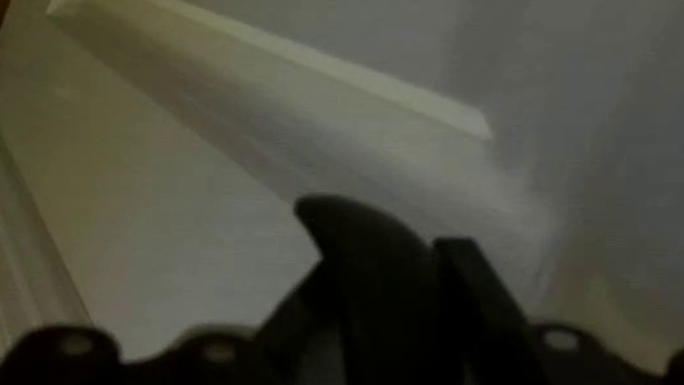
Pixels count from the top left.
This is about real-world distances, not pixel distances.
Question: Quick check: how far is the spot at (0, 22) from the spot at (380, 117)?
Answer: 0.768 metres

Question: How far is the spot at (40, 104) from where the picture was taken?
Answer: 0.668 metres

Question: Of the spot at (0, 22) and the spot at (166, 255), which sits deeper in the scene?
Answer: the spot at (0, 22)

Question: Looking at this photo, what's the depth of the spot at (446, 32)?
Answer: 0.264 metres

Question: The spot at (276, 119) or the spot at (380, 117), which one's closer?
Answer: the spot at (380, 117)

